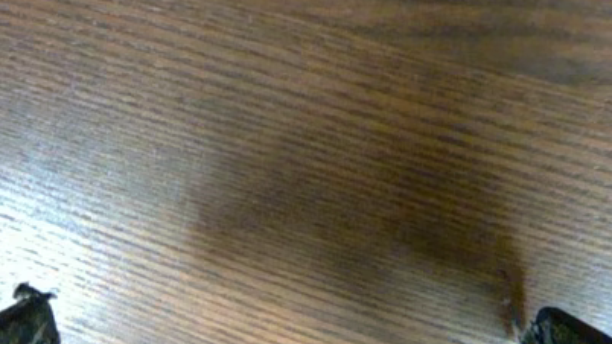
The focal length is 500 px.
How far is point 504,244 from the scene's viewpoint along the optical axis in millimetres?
102

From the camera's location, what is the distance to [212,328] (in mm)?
119

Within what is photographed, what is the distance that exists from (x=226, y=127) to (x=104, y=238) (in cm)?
4.2

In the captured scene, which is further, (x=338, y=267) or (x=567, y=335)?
(x=338, y=267)

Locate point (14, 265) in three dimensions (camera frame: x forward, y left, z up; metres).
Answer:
(0.128, 0.076, -0.024)

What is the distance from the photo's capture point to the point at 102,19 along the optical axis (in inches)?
4.37

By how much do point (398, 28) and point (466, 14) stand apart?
0.013 metres

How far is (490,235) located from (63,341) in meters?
0.109

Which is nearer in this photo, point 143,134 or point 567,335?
point 567,335

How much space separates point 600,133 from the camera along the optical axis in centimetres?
9.5

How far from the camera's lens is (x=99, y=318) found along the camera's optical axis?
12.5cm

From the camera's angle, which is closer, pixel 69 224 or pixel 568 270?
pixel 568 270

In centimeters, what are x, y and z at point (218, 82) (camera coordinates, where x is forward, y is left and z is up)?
(10.8, 1.9, 2.0)

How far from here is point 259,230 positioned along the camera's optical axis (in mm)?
112

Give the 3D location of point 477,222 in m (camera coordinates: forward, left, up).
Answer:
(0.102, -0.035, -0.010)

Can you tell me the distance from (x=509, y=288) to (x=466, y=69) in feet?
0.151

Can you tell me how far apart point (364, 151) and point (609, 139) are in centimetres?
4.7

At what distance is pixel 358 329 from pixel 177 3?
0.271 feet

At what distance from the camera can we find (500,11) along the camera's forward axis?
95 millimetres

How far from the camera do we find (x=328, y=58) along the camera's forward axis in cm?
10.3

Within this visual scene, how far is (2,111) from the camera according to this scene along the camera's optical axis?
12.1cm
